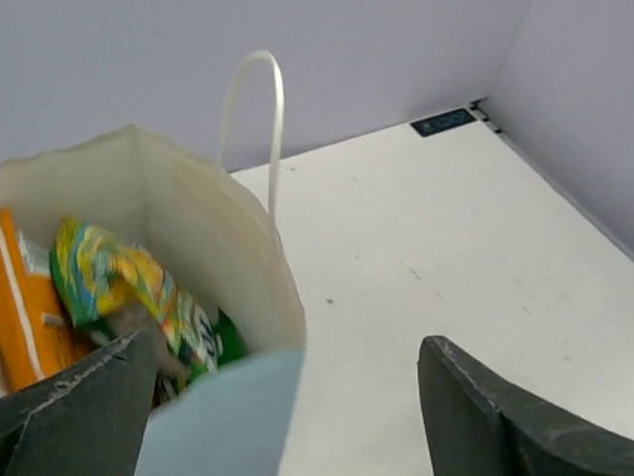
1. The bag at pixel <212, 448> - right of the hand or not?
no
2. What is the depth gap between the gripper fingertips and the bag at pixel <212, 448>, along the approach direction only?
4.9 cm
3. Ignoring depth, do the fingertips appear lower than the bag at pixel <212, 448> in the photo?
no
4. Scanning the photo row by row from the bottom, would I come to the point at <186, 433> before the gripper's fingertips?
yes
